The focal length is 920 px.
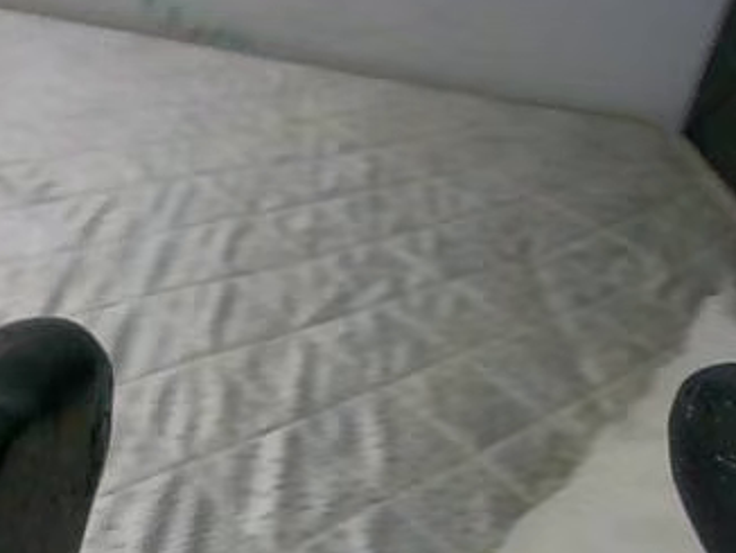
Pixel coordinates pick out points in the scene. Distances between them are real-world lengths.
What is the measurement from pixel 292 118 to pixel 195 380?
1.915 ft

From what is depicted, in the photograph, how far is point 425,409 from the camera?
0.723 m

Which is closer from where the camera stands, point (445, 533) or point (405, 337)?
point (445, 533)

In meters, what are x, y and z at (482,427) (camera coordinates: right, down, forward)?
(0.089, 0.119, 0.720)

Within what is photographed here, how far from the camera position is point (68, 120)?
106.7 centimetres

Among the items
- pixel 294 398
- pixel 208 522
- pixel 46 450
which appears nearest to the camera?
pixel 46 450

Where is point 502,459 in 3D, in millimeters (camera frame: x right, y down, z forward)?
(101, 138, 689)

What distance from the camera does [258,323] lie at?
0.780 meters

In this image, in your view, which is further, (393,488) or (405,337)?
(405,337)

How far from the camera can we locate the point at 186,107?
116.9 cm

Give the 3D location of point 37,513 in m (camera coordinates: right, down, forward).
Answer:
(-0.029, 0.021, 0.079)

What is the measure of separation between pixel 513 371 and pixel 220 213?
342 mm

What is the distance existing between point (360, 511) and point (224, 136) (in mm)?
621

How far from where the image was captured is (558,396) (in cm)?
78.0

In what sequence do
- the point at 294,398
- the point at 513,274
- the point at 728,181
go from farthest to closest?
the point at 728,181 → the point at 513,274 → the point at 294,398

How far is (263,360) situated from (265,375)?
0.021 metres

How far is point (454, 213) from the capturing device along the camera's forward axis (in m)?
1.047

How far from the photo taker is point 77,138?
102.9cm

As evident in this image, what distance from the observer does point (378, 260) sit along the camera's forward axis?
918 millimetres

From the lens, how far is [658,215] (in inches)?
45.42

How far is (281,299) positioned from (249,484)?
9.58 inches

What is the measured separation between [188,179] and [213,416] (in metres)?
0.393

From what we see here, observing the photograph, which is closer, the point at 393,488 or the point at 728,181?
the point at 393,488
